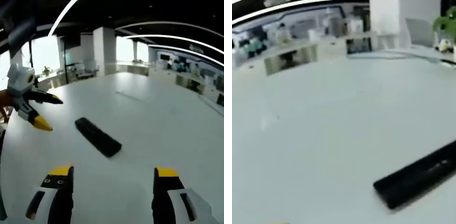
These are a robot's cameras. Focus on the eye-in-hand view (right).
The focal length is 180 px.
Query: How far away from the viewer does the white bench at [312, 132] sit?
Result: about 0.315 m
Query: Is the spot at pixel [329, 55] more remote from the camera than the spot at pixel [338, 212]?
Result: yes
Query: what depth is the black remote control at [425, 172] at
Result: about 0.181 m
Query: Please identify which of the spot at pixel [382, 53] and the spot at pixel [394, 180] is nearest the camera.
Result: the spot at pixel [394, 180]
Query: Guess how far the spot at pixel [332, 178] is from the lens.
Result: about 0.212 m
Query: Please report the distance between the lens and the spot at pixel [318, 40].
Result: about 2.838 m
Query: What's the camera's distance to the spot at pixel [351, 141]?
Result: about 0.274 m
